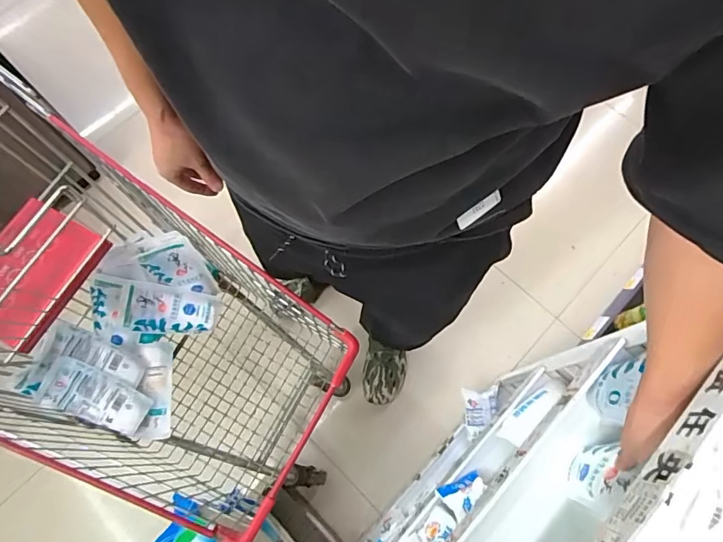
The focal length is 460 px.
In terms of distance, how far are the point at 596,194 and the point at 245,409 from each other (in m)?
1.23

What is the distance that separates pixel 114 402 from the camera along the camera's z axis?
906mm

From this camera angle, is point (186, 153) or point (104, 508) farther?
point (104, 508)

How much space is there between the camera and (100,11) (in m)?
0.45

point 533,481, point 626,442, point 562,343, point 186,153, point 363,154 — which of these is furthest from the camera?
point 562,343

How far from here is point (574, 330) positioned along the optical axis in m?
1.40

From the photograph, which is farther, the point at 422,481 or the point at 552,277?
the point at 552,277

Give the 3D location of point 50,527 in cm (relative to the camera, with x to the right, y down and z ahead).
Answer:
(-90.4, 74.6, 133.5)

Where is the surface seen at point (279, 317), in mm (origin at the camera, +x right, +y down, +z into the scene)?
(-182, 103, 1013)

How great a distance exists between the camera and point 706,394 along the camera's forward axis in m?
0.40

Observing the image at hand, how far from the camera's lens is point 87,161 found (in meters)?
0.85

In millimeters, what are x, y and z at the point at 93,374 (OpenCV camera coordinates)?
(-531, 206, 908)

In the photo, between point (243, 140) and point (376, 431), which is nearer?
point (243, 140)

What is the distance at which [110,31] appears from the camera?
466 mm

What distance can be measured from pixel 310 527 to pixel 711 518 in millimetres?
1013

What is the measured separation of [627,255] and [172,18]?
1.49 meters

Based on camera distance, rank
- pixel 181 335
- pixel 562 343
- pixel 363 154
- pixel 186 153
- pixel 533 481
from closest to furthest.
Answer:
pixel 363 154
pixel 186 153
pixel 533 481
pixel 181 335
pixel 562 343

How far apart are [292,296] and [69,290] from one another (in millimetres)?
376

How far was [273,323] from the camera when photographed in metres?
1.01

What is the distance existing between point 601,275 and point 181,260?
3.997 ft

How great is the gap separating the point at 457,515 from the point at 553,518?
0.26 meters

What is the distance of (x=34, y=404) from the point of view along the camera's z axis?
2.894 feet

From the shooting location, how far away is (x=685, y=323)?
41.4cm
